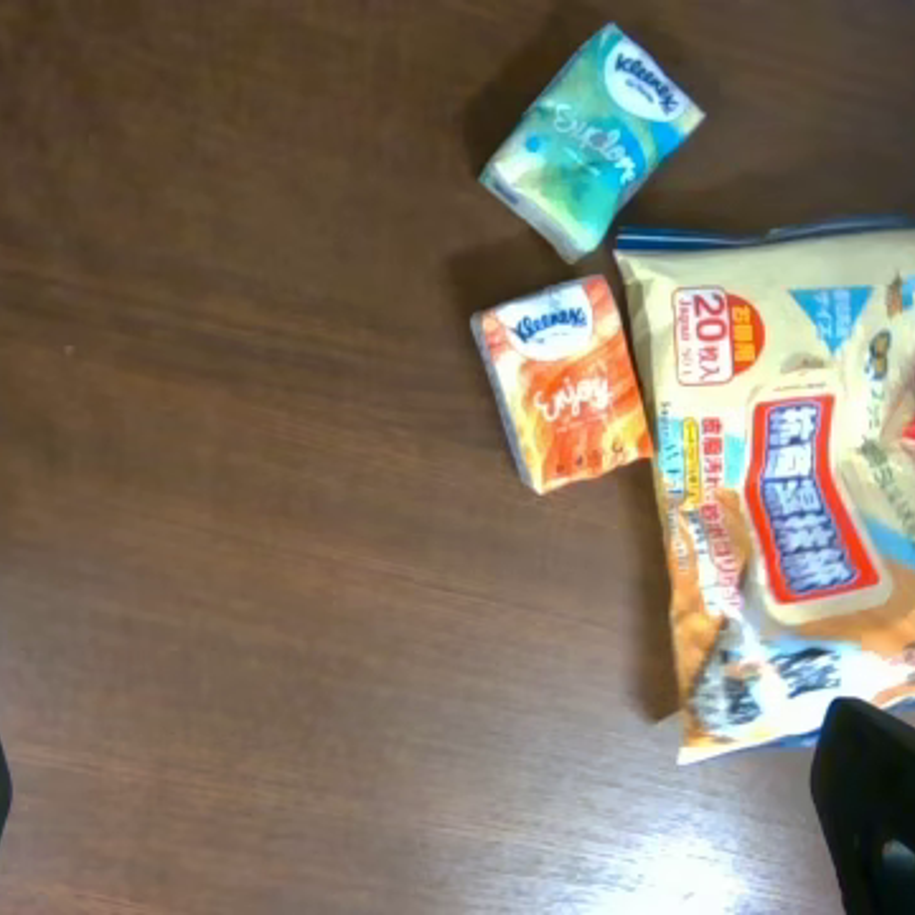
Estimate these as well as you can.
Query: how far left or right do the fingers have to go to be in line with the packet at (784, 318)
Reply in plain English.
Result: The lateral shift required before the jaws line up with the packet at (784, 318) is 142 mm right.
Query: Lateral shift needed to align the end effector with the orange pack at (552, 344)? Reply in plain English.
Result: Lining my fingers up with the orange pack at (552, 344) takes a sideways move of 51 mm right.
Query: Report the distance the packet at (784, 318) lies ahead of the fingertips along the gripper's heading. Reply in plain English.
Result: The fingertips would come level with the packet at (784, 318) after a forward move of 240 mm.
